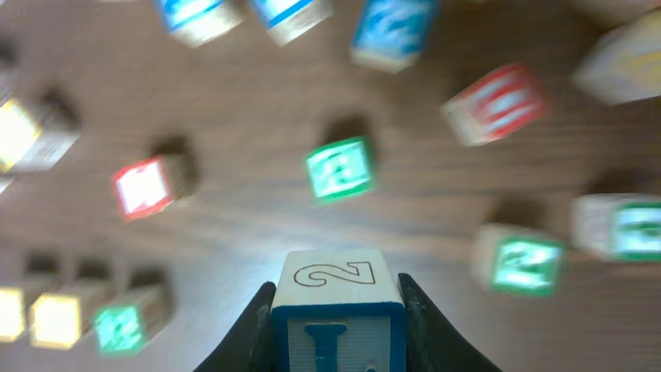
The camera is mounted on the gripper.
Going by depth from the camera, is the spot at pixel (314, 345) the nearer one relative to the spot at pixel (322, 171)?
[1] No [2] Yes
2
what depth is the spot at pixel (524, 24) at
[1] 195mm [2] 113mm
1
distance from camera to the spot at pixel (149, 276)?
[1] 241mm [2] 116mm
1
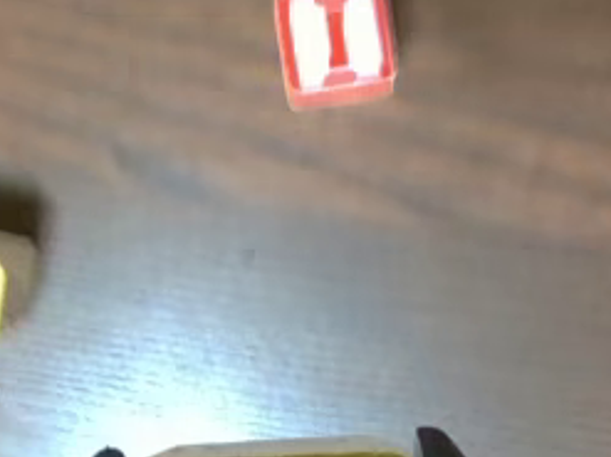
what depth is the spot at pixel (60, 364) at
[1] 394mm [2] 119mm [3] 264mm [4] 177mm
3
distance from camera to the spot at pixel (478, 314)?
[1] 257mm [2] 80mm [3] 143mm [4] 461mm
1
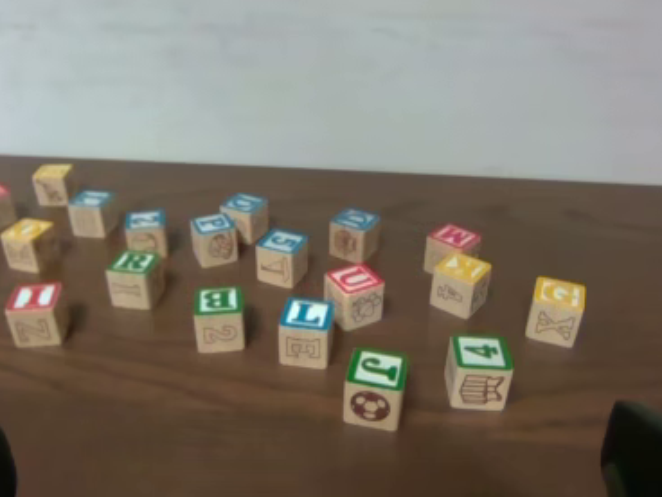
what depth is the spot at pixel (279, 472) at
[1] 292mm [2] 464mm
1
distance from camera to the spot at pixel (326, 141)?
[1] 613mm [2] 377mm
1
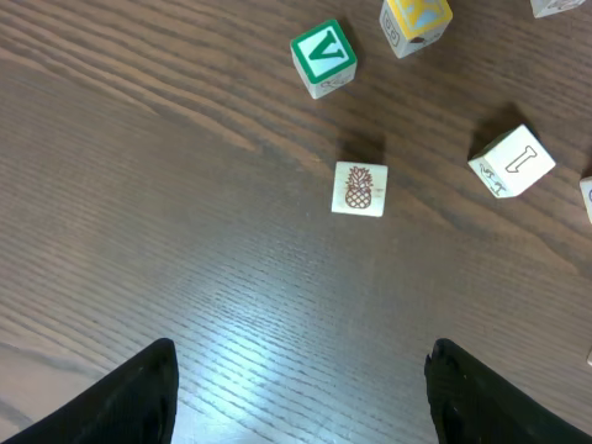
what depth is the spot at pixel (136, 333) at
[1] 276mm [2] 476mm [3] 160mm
1
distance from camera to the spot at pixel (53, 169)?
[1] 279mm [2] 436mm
1
